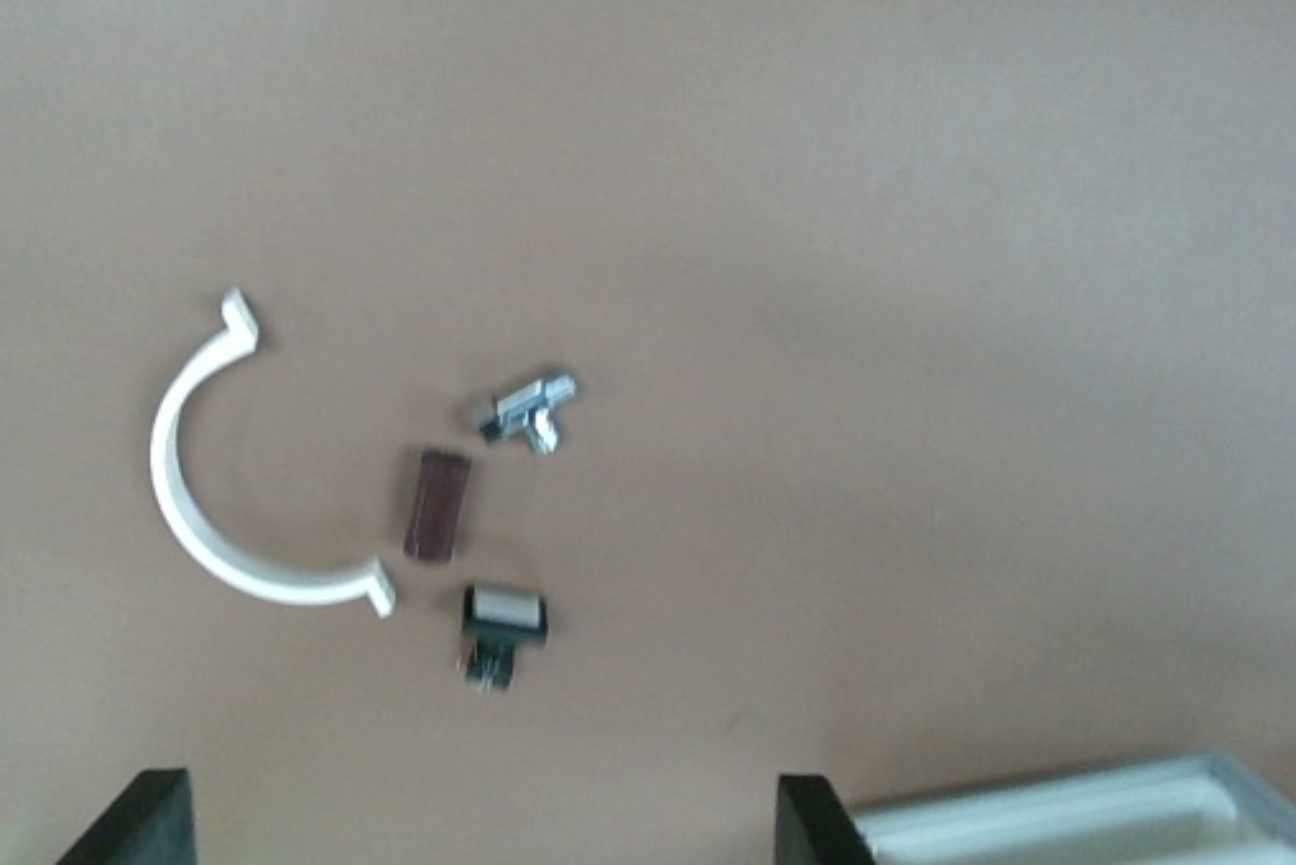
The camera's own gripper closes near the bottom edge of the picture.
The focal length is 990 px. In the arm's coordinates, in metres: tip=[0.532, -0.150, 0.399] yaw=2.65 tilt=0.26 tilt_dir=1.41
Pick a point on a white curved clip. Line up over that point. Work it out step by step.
White curved clip: pixel (241, 570)
Where the gripper would land: (462, 328)
Gap right in the image ≈ -0.133 m
Gap up in the image ≈ -0.135 m
Image right, in the arm's axes = (cos(yaw), sin(yaw)) = (cos(2.65), sin(2.65)) = (-0.882, 0.472)
Image up, in the arm's axes = (-sin(yaw), cos(yaw)) = (-0.472, -0.882)
Move = gap right × image right + gap up × image up = -0.133 × (-0.882, 0.472) + (-0.135) × (-0.472, -0.882) = (0.181, 0.056) m
New position = tip + move = (0.532, -0.150) + (0.181, 0.056) = (0.713, -0.094) m
Distance to move = √(0.181² + 0.056²) = 0.189 m
Lined up before the move (within 0.02 m)? 0.189 ≥ 0.02, so no
